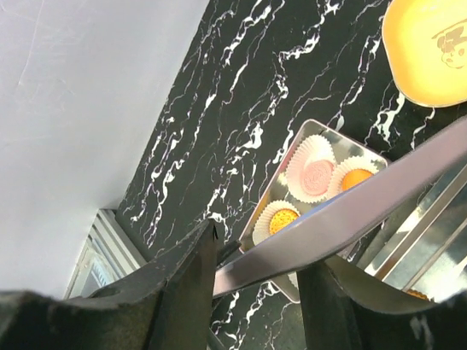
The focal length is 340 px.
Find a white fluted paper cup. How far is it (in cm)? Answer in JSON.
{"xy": [310, 168], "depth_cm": 42.2}
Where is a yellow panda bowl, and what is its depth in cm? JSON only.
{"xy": [454, 34], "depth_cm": 34.6}
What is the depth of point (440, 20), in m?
0.354
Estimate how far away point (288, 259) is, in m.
0.101
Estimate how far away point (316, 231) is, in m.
0.093
